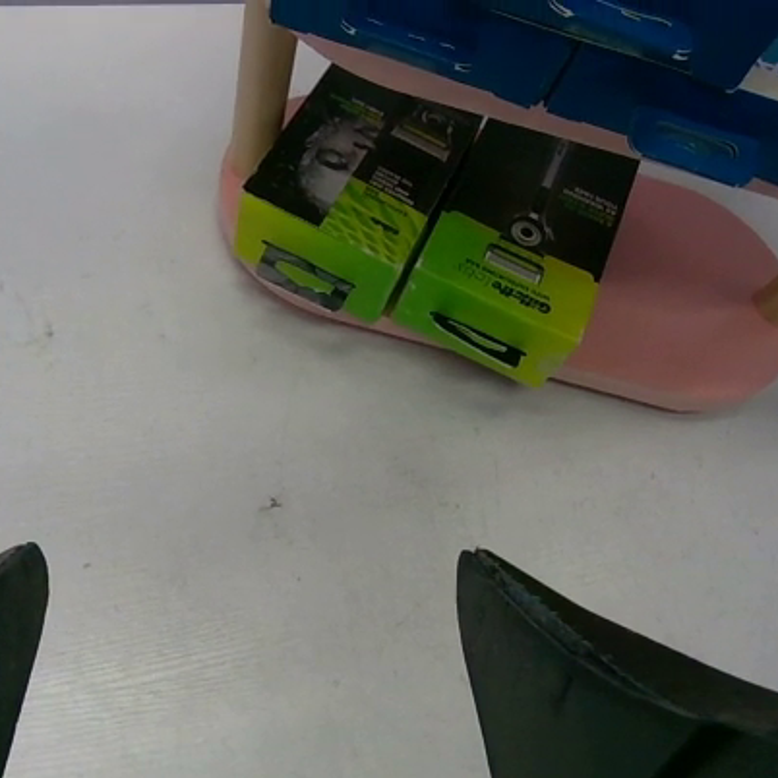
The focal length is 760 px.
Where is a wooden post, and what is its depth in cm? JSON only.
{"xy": [269, 47], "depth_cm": 39.3}
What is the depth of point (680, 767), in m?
0.067
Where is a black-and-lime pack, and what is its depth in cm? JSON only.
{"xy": [343, 198], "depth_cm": 41.3}
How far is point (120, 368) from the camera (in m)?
0.450
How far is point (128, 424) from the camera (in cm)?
43.7
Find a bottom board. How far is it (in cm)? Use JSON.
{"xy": [678, 339], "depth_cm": 48.1}
